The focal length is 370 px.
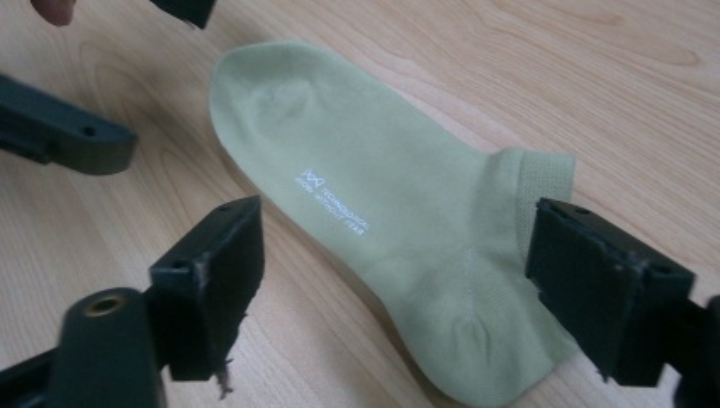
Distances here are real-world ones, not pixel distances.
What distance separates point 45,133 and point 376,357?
12.8cm

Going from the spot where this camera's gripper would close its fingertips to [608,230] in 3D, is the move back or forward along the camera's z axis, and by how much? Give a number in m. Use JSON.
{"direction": "back", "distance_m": 0.034}

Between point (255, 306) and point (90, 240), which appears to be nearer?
point (255, 306)

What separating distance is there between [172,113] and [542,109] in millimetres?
195

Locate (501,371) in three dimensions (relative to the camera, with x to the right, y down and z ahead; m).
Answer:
(0.052, 0.061, 0.134)

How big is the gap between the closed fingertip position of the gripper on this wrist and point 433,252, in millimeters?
50

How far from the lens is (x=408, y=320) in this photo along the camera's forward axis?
0.143 meters

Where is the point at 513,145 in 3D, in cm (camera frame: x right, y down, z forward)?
(7.2, -2.7, 17.2)

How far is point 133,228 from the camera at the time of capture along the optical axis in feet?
0.578

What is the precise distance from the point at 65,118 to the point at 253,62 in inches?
4.56

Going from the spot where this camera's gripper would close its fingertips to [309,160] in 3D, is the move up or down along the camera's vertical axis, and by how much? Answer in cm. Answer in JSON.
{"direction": "up", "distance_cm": 2.8}

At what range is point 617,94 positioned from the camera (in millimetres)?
178

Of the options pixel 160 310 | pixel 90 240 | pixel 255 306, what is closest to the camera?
pixel 160 310

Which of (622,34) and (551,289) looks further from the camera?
(622,34)

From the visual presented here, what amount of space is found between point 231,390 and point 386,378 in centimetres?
6.0

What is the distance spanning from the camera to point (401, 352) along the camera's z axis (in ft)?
0.462

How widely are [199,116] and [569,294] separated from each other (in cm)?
19.2

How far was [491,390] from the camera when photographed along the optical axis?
132mm

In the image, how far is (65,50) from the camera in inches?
9.35

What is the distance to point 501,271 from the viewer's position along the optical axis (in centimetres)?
14.7

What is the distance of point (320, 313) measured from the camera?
15.0 centimetres

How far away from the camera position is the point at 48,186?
19.3cm

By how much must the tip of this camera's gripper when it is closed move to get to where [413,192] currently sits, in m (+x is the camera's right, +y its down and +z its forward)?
(0.016, -0.011, 0.055)

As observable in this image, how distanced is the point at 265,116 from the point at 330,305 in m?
0.105

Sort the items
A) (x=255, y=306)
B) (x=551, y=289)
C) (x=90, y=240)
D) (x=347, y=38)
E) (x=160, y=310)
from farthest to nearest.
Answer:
1. (x=347, y=38)
2. (x=90, y=240)
3. (x=255, y=306)
4. (x=551, y=289)
5. (x=160, y=310)

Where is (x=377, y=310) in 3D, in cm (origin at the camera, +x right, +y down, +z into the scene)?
(0.7, 4.3, 14.8)

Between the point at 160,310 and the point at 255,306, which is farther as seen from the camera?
the point at 255,306
